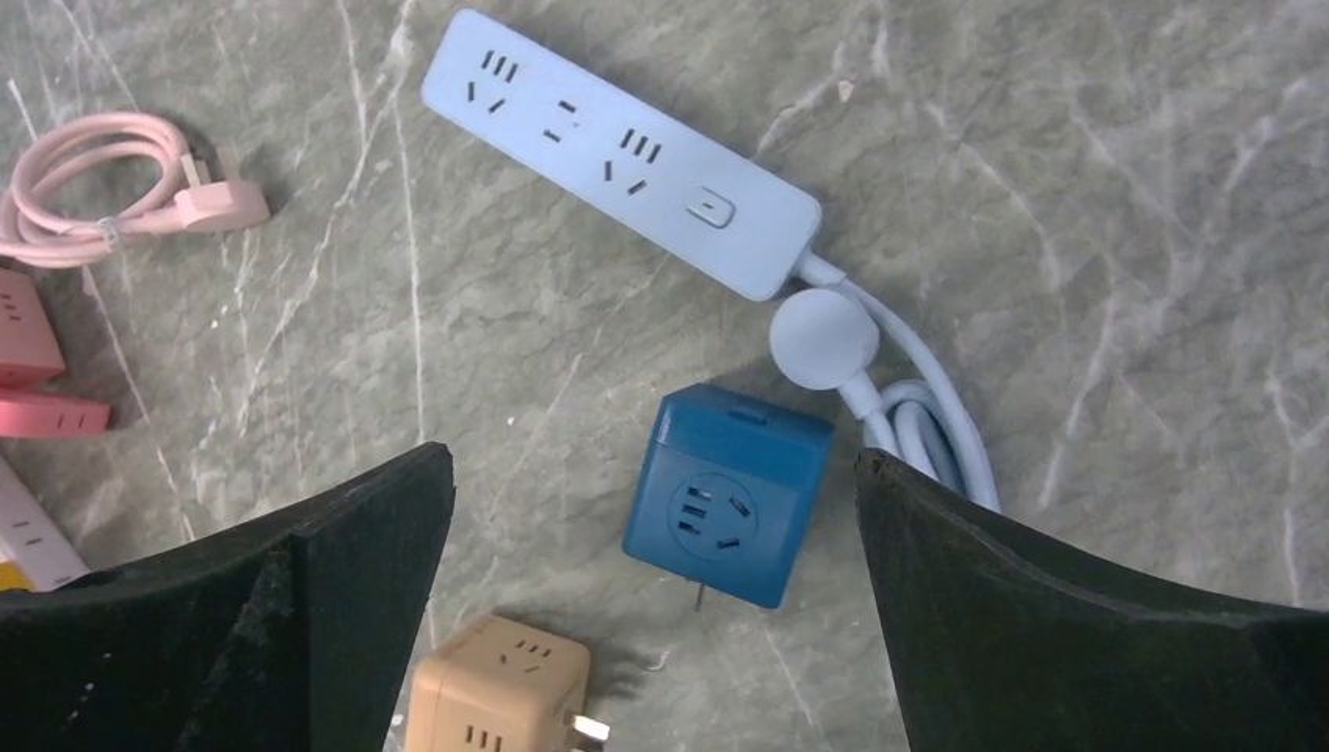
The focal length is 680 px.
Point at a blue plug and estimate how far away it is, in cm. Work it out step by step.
Position in the image: (735, 455)
Edges: (643, 466), (809, 518)
Apparent size = √((809 − 643)² + (518 − 466)²) = 174 px
Physical size ≈ 5.8 cm
Distance from the camera = focal length × physical size / apparent size = 680 × 5.8 / 174 = 22.7 cm
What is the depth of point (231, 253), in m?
0.35
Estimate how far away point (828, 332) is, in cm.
24.0
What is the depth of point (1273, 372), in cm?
23.6
